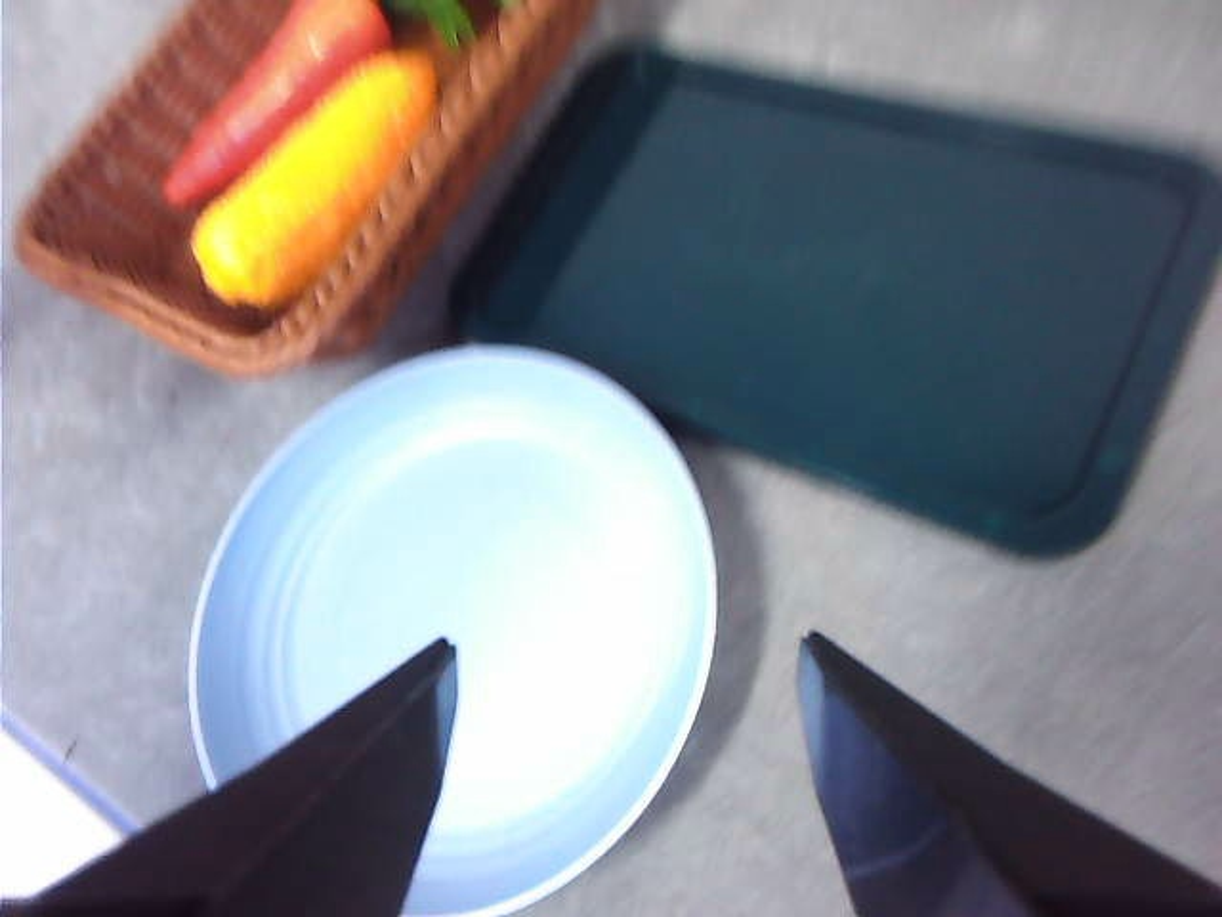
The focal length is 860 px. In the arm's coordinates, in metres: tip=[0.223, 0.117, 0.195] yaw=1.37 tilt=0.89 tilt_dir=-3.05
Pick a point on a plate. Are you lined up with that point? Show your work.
Plate: at (489, 501)
Where the gripper would land if lowered vertically: (805, 788)
Error right in the image ≈ -0.112 m
Error up in the image ≈ 0.107 m
Image right, in the arm's axes = (cos(yaw), sin(yaw)) = (cos(1.37), sin(1.37)) = (0.199, 0.980)
Image up, in the arm's axes = (-sin(yaw), cos(yaw)) = (-0.980, 0.199)
Move = error right · image right + error up · image up = -0.112 · (0.199, 0.980) + 0.107 · (-0.980, 0.199) = (-0.127, -0.088) m
Target = tip + move = (0.223, 0.117) + (-0.127, -0.088) = (0.096, 0.029) m
Length of the move = √((-0.127)² + (-0.088)²) = 0.155 m
Lined up (within 0.02 m)? 0.155 ≥ 0.02, so no
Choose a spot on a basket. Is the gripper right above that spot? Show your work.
Basket: at (100, 234)
Where the gripper would land if lowered vertically: (805, 788)
Error right in the image ≈ -0.297 m
Error up in the image ≈ 0.245 m
Image right, in the arm's axes = (cos(yaw), sin(yaw)) = (cos(1.37), sin(1.37)) = (0.199, 0.980)
Image up, in the arm's axes = (-sin(yaw), cos(yaw)) = (-0.980, 0.199)
Move = error right · image right + error up · image up = -0.297 · (0.199, 0.980) + 0.245 · (-0.980, 0.199) = (-0.299, -0.242) m
Target = tip + move = (0.223, 0.117) + (-0.299, -0.242) = (-0.076, -0.125) m
Length of the move = √((-0.299)² + (-0.242)²) = 0.385 m
Lined up (within 0.02 m)? 0.385 ≥ 0.02, so no
